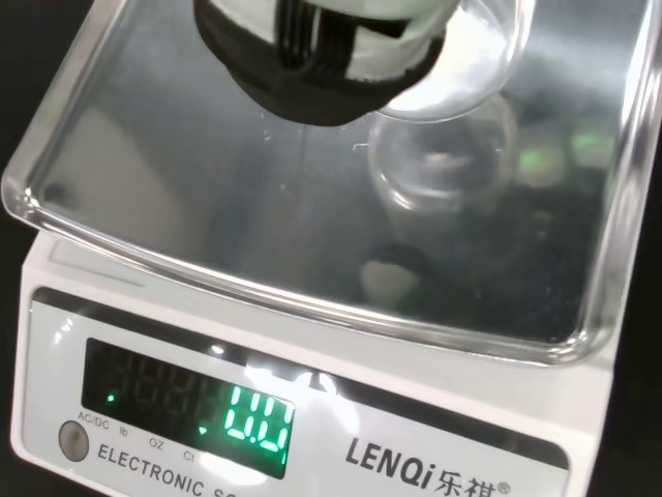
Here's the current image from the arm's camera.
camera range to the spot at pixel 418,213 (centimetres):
18.4
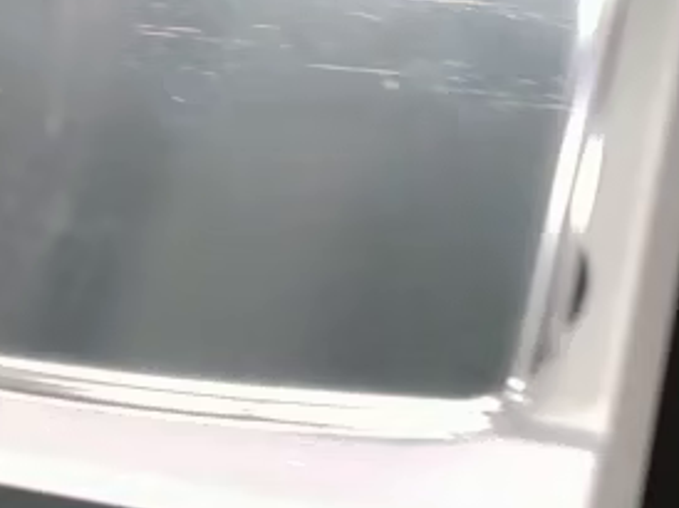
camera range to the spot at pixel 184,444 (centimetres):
24.1
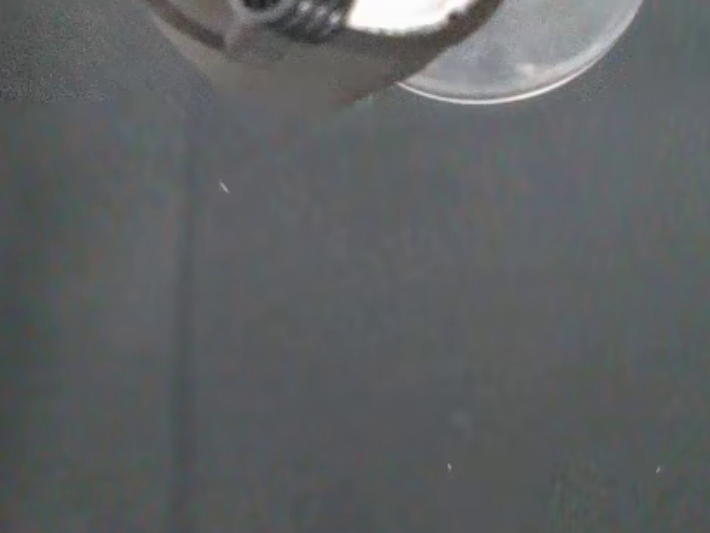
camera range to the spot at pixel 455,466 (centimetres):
25.5
